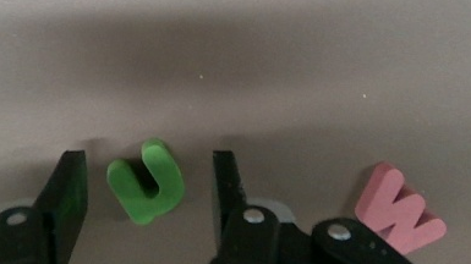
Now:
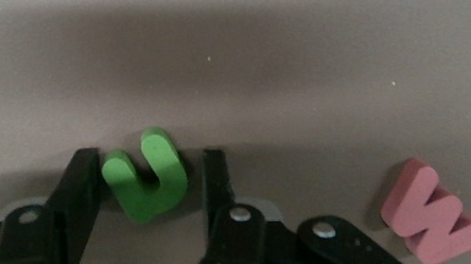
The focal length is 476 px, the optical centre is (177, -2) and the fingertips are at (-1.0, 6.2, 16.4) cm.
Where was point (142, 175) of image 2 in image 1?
[142, 180]
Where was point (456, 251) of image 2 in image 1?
[420, 242]
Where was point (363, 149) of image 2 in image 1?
[339, 154]
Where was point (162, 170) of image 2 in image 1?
[160, 176]
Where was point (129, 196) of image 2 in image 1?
[131, 200]
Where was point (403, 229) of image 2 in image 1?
[374, 224]
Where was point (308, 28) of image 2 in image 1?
[289, 48]
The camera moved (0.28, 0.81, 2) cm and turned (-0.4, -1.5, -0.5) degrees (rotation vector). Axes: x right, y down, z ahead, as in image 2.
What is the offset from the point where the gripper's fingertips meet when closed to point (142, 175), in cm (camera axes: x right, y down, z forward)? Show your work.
In image 1: (142, 180)
Lens distortion: small
With the camera's turn undone = (142, 180) rotated by (0.4, 1.5, 0.5) degrees = (153, 176)
Parallax in x = 153 - 142 = 11 px
Pixels from centre = 153 - 177 = -24 px
Depth = (focal length · move right - pixels from centre · move ahead) / parallax = (476 · 0.28 - (-24) · 2) / 11 = (133.28 - (-48)) / 11 = 181.28 / 11 = 16.5 cm
Right of the camera = (x - centre x) · depth / focal length = (142 - 177) · 16.5 / 476 = -1.2 cm
Down from the camera = (y - centre y) · depth / focal length = (175 - (-2)) · 16.5 / 476 = 6.1 cm
Offset = (right, down, depth) - fingertips = (-1.2, 6.1, 16.5) - (-1.0, 6.2, 16.4) = (-0.2, -0.1, 0.1) cm
Between the fingers? yes
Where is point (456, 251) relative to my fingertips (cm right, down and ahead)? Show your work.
In image 1: (420, 242)
Lens distortion: small
With the camera's turn undone = (420, 242) rotated by (0.4, 1.5, 0.5) degrees = (433, 243)
Parallax in x = 433 - 456 = -23 px
Pixels from centre = 433 - 177 = 256 px
Depth = (focal length · move right - pixels from centre · move ahead) / parallax = (476 · 0.28 - 256 · 2) / (-23) = (133.28 - 512) / (-23) = -378.72 / (-23) = 16.5 cm
Right of the camera ≈ 9.8 cm
Down from the camera ≈ 8.9 cm
Offset = (right, down, depth) - fingertips = (9.8, 8.9, 16.5) - (-1.0, 6.2, 16.4) = (10.8, 2.7, 0.1) cm
Between the fingers? no
